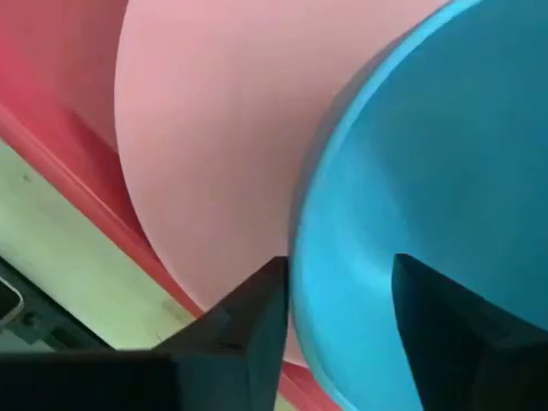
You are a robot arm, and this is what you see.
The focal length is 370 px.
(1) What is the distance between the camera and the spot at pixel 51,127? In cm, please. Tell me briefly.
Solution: From the lens, the spot at pixel 51,127 is about 15.8 centimetres away.
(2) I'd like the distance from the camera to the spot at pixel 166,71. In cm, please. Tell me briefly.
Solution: The spot at pixel 166,71 is at a depth of 15.0 centimetres.
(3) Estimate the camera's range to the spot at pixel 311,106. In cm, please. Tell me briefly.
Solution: The spot at pixel 311,106 sits 16.2 centimetres from the camera.
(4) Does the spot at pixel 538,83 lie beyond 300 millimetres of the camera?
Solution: No.
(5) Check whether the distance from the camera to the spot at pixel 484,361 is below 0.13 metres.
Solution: Yes.
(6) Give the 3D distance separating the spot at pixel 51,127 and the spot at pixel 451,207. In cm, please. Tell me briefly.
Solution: The spot at pixel 51,127 and the spot at pixel 451,207 are 16.5 centimetres apart.
